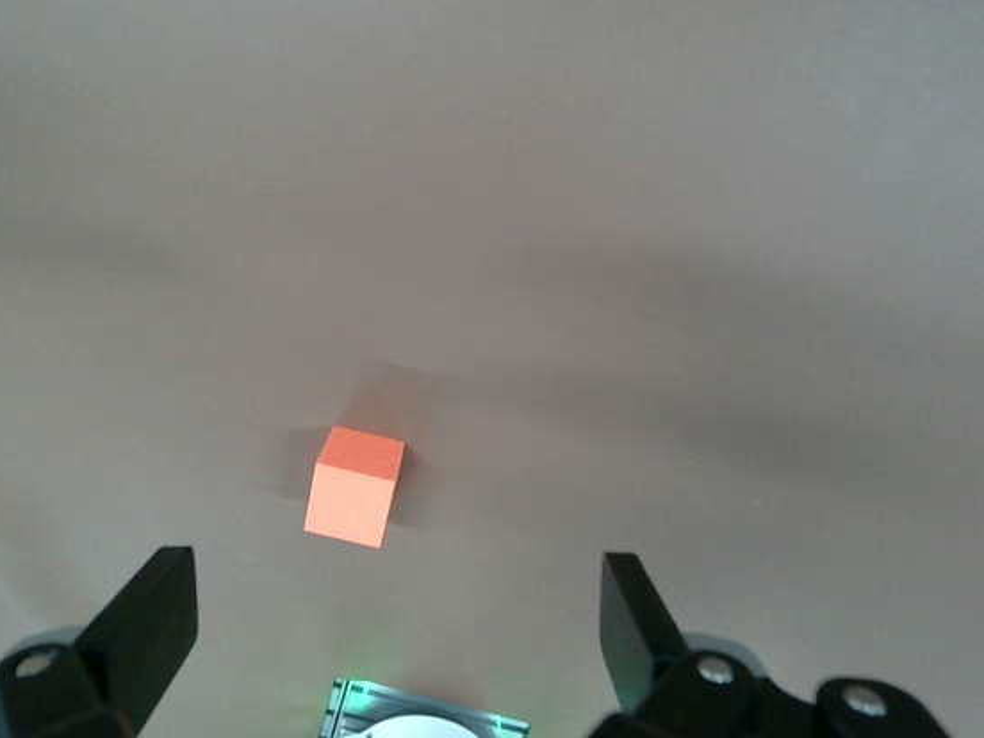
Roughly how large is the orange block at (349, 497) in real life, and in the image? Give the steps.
True size ~ 8.5 cm
Edges: (340, 538), (366, 431)
Size in pixels = sqrt((366 - 340)**2 + (538 - 431)**2) = 110 px
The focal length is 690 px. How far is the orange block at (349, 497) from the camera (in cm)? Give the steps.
Depth = focal length * true size / size in pixels = 690 * 8.5 / 110 = 53.3 cm
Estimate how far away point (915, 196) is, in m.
0.47
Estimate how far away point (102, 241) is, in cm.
52.4
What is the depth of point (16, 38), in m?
0.48
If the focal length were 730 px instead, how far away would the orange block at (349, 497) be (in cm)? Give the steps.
Depth = focal length * true size / size in pixels = 730 * 8.5 / 110 = 56.4 cm
